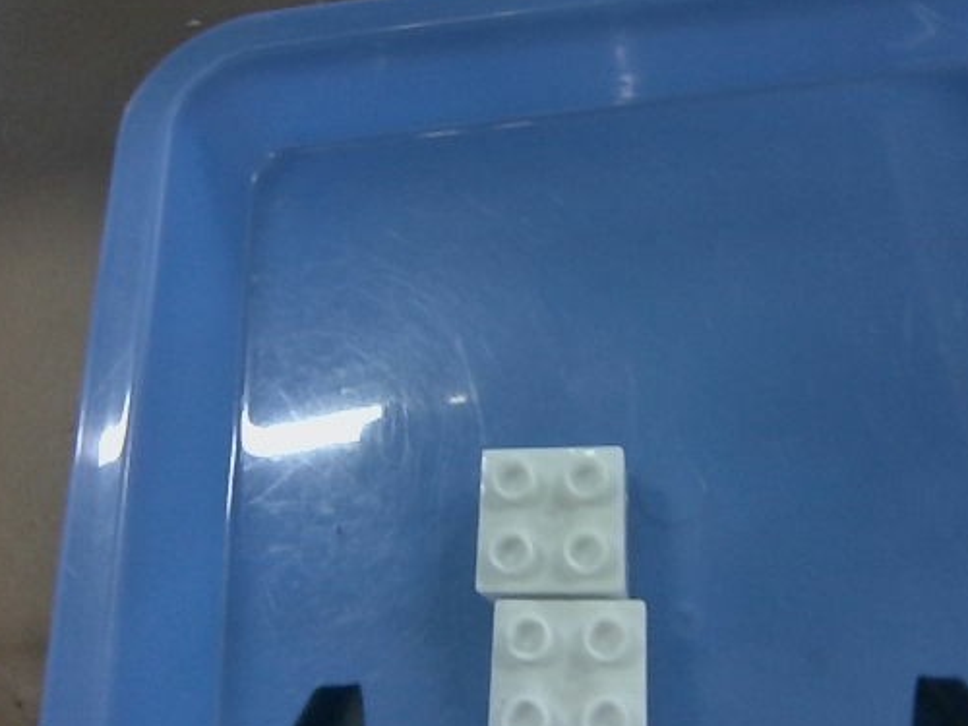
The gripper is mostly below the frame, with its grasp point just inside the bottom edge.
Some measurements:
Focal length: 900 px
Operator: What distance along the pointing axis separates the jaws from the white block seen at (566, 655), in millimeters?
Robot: 25
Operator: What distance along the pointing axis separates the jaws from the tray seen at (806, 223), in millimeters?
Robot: 88
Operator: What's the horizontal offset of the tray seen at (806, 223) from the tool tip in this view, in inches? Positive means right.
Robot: +2.0
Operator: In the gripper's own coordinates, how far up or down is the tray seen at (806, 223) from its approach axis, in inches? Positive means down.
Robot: -3.5
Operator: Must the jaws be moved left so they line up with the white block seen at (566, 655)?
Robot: Yes.
